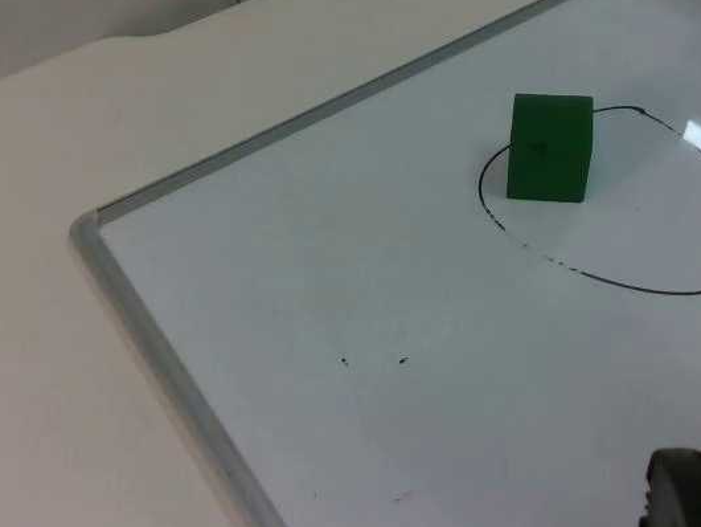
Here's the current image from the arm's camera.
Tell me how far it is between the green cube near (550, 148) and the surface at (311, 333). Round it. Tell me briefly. Roughly 7in.
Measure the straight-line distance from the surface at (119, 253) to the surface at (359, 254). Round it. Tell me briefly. Best guess: 6in.
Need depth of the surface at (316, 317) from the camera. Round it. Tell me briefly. Roughly 19in from the viewpoint.
